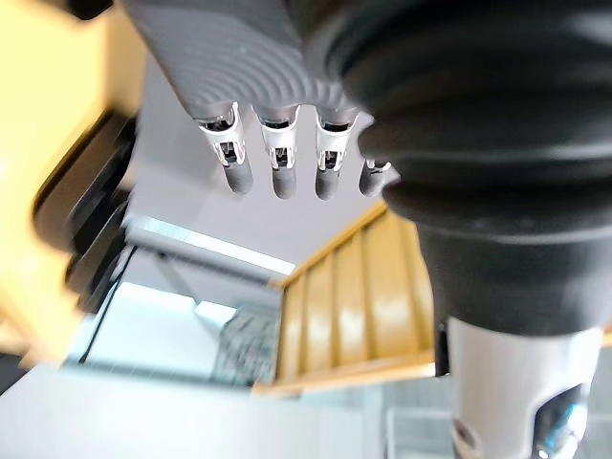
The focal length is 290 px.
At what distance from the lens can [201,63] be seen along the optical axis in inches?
3.04

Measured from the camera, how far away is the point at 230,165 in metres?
0.149

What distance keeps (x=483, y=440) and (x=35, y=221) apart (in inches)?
18.71

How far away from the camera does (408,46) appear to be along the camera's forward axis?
48 mm

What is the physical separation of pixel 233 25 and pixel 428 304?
0.289 metres

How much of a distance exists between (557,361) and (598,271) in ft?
0.058

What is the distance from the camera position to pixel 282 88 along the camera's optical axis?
0.085m

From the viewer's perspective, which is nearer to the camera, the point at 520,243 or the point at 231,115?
the point at 520,243

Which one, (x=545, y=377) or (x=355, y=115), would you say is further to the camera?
(x=355, y=115)

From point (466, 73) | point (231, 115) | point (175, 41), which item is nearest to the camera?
point (466, 73)

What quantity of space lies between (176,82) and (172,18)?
0.027 meters

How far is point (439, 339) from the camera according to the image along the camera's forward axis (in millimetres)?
70

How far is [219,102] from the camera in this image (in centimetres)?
9.8

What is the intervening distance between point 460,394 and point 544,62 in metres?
0.065

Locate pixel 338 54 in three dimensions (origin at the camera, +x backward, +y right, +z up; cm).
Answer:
(-5.9, 0.5, 3.8)

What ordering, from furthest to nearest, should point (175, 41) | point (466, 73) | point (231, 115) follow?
point (231, 115) > point (175, 41) > point (466, 73)

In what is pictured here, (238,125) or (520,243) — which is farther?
(238,125)

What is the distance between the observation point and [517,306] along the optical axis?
0.175 ft

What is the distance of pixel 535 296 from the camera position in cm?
5.2

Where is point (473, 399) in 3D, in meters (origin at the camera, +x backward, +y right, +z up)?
(-0.062, 0.034, -0.034)

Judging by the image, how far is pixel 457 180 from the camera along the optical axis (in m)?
0.053

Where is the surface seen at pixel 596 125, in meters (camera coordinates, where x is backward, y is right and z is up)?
(-0.041, 0.040, 0.016)

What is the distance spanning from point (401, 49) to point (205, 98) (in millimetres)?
70
